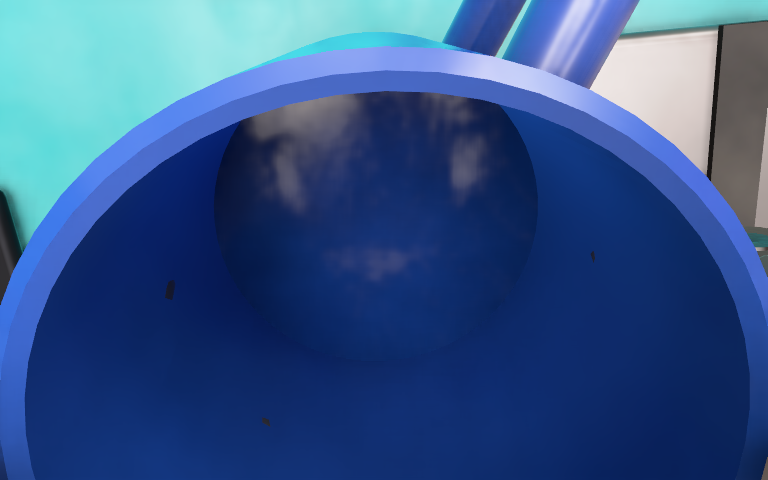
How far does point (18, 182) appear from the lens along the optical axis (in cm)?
22.1

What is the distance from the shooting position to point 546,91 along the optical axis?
61 millimetres

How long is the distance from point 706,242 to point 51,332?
7.2cm

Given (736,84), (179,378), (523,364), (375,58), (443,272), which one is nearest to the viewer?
(375,58)

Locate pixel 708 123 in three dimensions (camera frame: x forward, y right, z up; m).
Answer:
(0.213, 0.104, 0.037)

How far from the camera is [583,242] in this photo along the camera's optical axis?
0.128 m

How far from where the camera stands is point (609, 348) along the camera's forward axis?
0.377 ft

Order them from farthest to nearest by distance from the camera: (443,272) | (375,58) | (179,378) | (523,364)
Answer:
(443,272) → (523,364) → (179,378) → (375,58)

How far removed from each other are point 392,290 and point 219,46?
0.330 ft

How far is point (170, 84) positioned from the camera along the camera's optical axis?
21.2 centimetres

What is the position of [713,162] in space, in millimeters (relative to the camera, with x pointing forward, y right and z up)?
(214, 107, 25)

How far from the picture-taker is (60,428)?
0.268 ft

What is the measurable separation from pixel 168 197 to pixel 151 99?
0.117m

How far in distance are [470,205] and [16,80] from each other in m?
0.153

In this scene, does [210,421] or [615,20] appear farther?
[210,421]

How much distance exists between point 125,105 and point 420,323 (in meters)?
0.122

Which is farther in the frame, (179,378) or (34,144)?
(34,144)

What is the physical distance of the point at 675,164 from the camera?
64 millimetres

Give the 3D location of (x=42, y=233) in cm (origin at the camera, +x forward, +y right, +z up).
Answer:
(6.5, -3.4, 0.1)

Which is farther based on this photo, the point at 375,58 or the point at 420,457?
the point at 420,457

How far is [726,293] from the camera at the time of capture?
0.235 feet

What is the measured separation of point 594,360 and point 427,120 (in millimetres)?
65

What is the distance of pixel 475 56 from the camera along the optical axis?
0.061 m
